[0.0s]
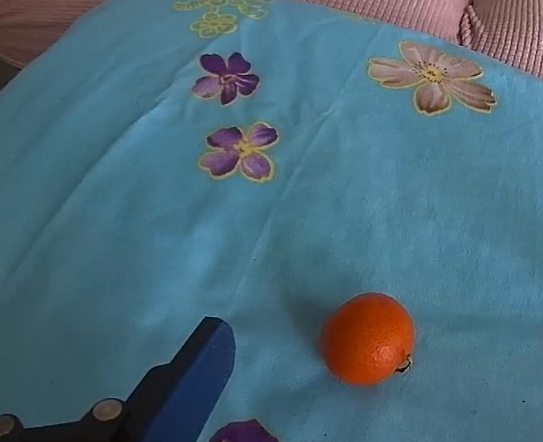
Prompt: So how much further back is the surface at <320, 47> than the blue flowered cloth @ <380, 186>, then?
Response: My estimate is 6.6cm.

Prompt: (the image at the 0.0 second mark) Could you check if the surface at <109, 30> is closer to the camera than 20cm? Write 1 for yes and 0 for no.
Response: 0

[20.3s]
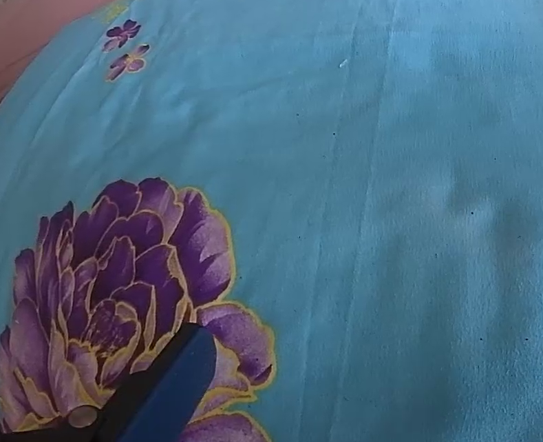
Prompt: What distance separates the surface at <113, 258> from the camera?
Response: Roughly 20.3cm.

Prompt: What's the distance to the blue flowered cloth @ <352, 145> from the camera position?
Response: Looks like 19.4cm.

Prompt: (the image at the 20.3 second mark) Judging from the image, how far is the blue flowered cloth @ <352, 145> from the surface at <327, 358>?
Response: Roughly 10.0cm in a straight line.

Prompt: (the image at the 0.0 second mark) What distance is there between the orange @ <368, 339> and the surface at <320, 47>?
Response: That's roughly 20.8cm.

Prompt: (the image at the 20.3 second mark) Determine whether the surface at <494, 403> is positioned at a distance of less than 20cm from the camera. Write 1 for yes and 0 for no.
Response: 1

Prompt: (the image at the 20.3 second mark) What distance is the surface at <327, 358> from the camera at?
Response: It's roughly 14.3cm from the lens.

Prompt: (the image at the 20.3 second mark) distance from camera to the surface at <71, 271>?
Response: I'd estimate 21.0cm.

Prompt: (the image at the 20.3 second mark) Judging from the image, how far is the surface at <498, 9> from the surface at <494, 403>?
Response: My estimate is 23.6cm.

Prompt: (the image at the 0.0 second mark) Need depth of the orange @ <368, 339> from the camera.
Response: That's 14.0cm.

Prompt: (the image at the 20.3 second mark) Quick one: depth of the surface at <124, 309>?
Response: Maybe 18.4cm.

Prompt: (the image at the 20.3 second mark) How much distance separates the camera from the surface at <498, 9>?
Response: Approximately 21.8cm.

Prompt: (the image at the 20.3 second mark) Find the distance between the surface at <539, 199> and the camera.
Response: The surface at <539, 199> sits about 14.3cm away.

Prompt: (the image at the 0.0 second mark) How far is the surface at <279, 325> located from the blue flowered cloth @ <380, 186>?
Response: My estimate is 8.8cm.

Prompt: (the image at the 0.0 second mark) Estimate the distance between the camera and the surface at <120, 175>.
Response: It's 21.2cm away.

